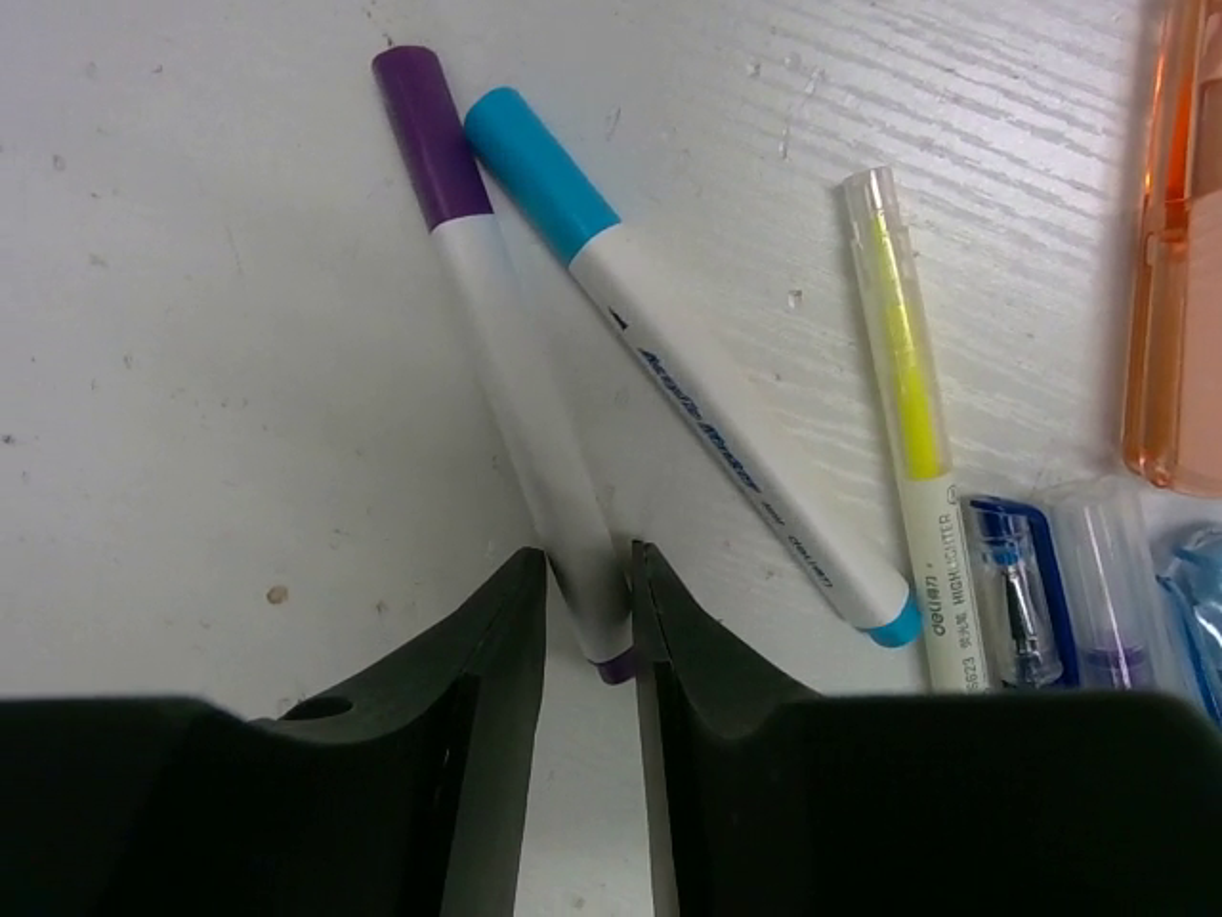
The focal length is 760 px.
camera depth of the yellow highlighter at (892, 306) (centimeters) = 13.1
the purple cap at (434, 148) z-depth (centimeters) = 13.4
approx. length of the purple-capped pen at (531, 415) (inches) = 5.0
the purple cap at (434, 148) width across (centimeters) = 1.2
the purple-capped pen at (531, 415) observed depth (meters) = 0.146
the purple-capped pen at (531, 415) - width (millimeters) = 14
